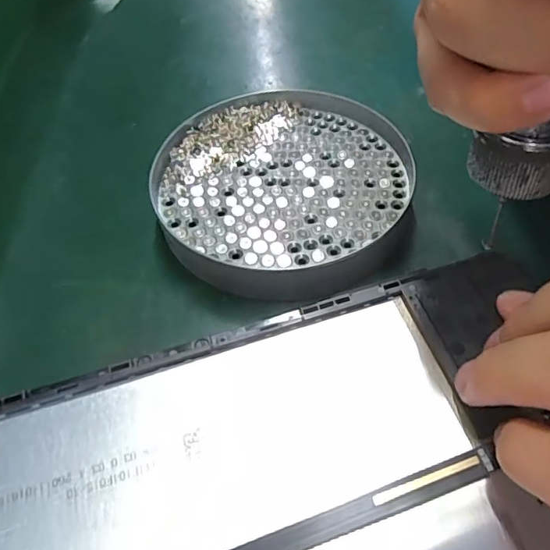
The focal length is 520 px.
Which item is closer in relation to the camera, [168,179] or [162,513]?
[162,513]

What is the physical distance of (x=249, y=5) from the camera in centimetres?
35.6

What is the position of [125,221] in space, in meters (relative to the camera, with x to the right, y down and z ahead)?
(-0.067, -0.025, 0.238)

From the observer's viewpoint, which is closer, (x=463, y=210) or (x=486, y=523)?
(x=486, y=523)

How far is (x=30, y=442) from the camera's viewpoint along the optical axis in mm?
154

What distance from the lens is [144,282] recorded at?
0.712 feet

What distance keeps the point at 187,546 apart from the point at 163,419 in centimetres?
3.3

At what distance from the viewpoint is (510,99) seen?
10.8 cm

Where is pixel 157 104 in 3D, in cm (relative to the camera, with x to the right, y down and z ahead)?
(-6.6, -9.7, 28.9)

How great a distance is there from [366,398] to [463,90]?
9.3 cm

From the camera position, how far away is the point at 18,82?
30.3 cm

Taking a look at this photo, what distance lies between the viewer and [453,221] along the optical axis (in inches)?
8.80

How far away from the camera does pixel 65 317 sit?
8.20 inches

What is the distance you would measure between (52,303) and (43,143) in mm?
104

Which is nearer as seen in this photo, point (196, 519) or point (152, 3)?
point (196, 519)

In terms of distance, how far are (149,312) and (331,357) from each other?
79 mm

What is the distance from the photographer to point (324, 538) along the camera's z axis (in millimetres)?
134

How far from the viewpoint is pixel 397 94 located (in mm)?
284

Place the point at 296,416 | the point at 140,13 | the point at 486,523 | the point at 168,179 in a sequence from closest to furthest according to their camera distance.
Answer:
the point at 486,523 → the point at 296,416 → the point at 168,179 → the point at 140,13

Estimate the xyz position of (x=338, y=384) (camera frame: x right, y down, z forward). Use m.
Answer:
(0.020, 0.033, 0.162)

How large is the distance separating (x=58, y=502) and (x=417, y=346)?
0.356 feet

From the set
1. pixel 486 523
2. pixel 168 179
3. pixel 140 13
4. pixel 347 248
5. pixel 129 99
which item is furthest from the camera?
pixel 140 13

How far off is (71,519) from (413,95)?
0.829 ft
